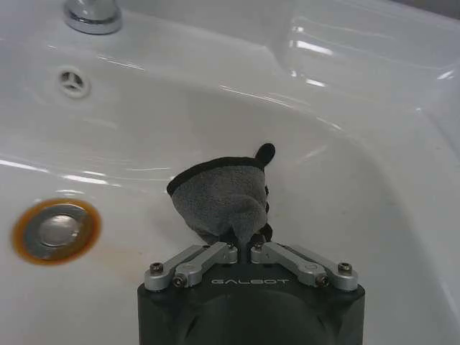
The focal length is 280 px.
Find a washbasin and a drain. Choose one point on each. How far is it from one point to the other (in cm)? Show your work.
Washbasin: at (171, 96), depth ~ 23.8 cm
Drain: at (58, 229), depth ~ 25.1 cm
Offset across the image ~ 15.6 cm
Depth offset = 25.1 - 23.8 = 1.3 cm
Distance = sqrt(offset across the image**2 + depth offset**2) = sqrt(15.6**2 + 1.3**2) = 15.7 cm
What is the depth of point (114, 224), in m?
0.261
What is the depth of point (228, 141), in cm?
25.7
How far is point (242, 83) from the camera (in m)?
0.256
